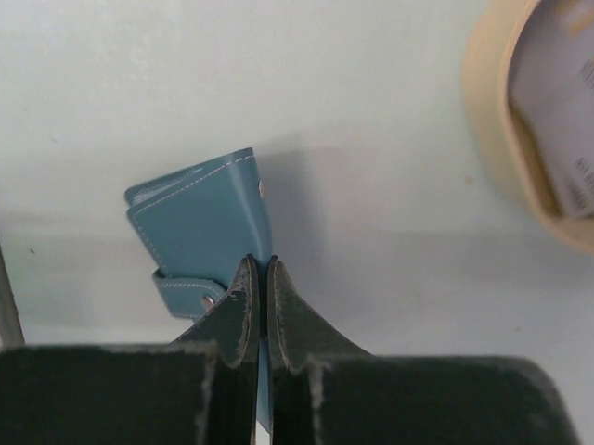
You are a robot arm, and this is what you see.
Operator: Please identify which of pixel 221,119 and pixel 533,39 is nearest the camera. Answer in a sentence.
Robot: From the camera's viewpoint, the closer of pixel 221,119 and pixel 533,39 is pixel 533,39.
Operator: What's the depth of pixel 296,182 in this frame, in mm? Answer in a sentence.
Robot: Measured from the camera, pixel 296,182 is 178 mm away.
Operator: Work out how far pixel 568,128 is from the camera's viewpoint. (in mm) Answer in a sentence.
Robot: The range from the camera to pixel 568,128 is 148 mm.
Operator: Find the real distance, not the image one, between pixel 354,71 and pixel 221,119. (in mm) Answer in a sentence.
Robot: The estimated distance from pixel 221,119 to pixel 354,71 is 57 mm.
